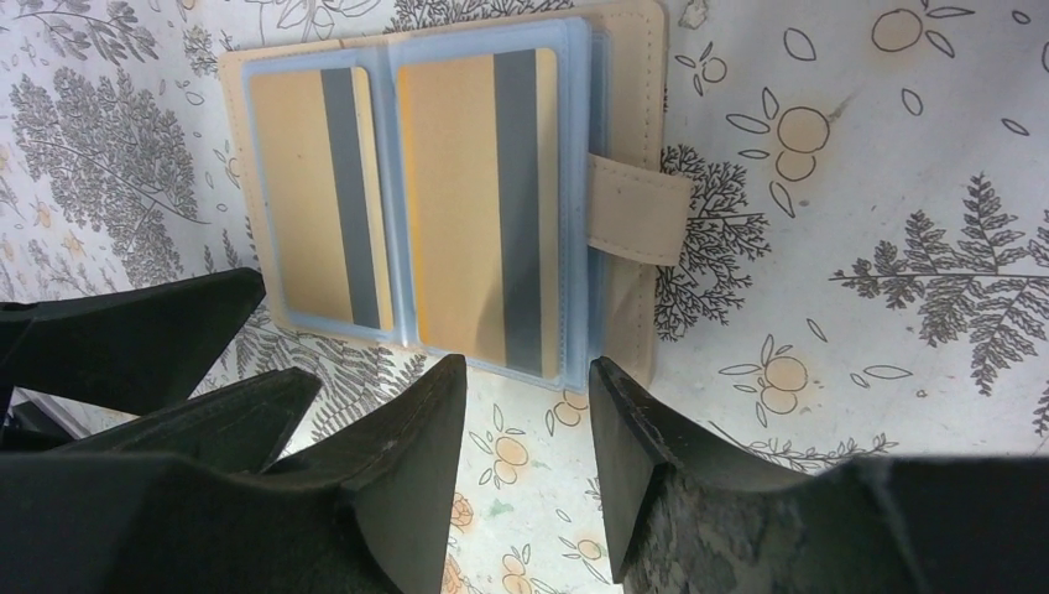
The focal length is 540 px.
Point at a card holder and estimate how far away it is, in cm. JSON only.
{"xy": [421, 135], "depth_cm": 15.5}
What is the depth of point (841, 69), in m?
0.11
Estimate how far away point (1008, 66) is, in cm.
10.1
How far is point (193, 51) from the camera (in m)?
0.20
